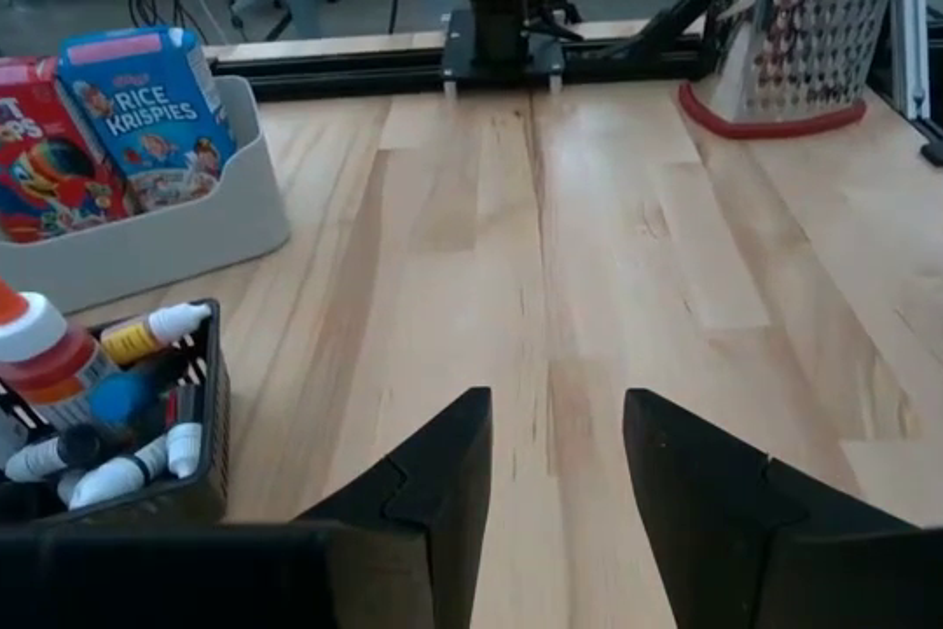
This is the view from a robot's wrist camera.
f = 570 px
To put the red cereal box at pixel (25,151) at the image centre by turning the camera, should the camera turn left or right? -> Left
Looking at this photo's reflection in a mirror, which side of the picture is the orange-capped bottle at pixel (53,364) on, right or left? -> Right
